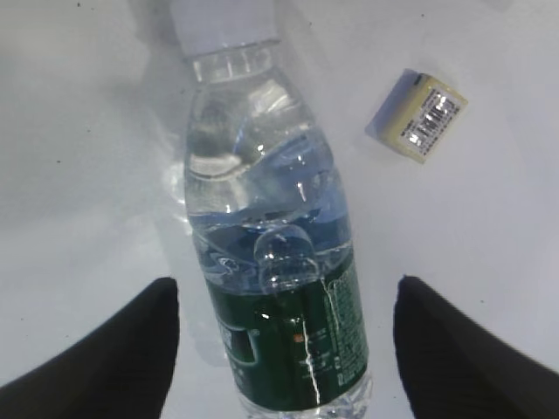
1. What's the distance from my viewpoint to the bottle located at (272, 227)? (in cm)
That's 14.0 centimetres.
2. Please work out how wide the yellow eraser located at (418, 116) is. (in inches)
roughly 1.1 inches
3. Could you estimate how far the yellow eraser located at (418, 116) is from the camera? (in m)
Around 0.177 metres.
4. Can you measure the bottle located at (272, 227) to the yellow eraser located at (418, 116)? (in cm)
About 8.2 centimetres, straight-line.
